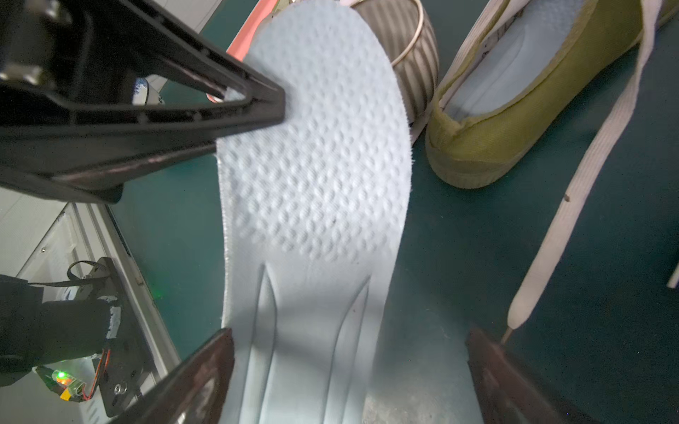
[INFO] relative depth pixel <434, 268> wrt pixel <237, 329> (cm): 10.7
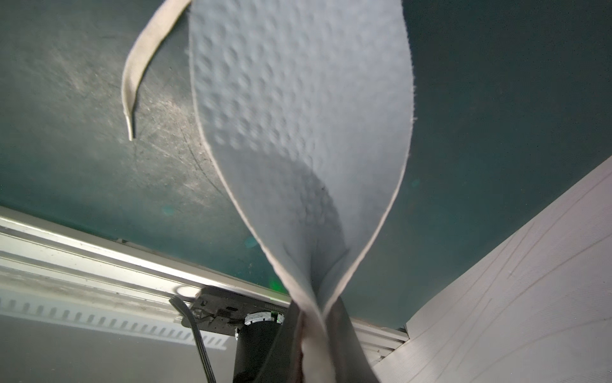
[INFO] relative depth pixel <245, 263> wrt pixel <128, 168> (cm): 7.7
